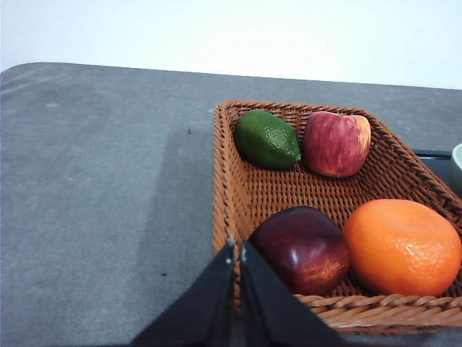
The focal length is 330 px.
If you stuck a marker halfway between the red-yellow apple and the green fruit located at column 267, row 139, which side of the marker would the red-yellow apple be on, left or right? right
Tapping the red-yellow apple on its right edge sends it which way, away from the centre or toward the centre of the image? toward the centre
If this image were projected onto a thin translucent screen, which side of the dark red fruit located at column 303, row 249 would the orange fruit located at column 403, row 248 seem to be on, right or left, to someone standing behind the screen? left
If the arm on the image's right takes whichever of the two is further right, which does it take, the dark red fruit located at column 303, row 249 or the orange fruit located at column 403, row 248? the orange fruit
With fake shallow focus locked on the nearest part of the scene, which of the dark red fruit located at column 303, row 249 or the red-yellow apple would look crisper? the dark red fruit
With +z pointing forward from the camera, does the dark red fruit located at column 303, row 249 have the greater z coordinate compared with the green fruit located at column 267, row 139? no
